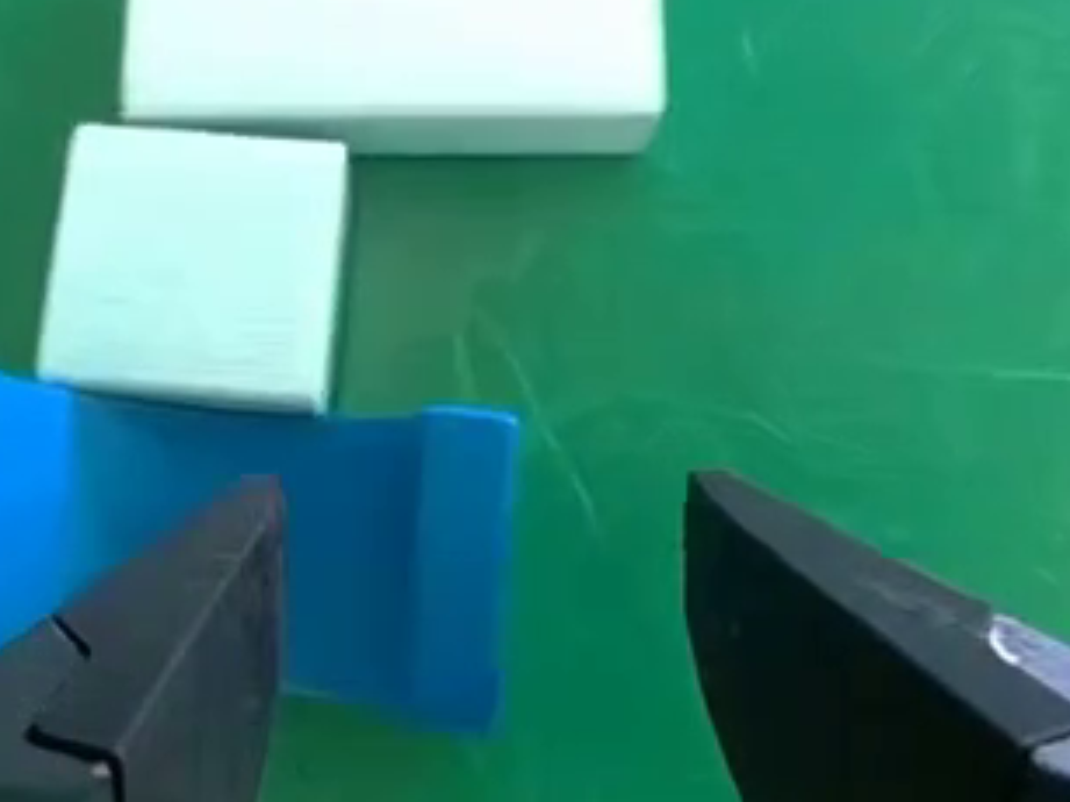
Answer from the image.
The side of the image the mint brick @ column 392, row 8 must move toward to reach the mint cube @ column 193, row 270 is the left.
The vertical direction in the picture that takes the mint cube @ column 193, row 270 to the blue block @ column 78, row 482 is down.
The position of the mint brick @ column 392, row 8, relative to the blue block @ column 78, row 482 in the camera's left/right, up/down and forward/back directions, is 1 inch right, 2 inches up and 0 inches forward.
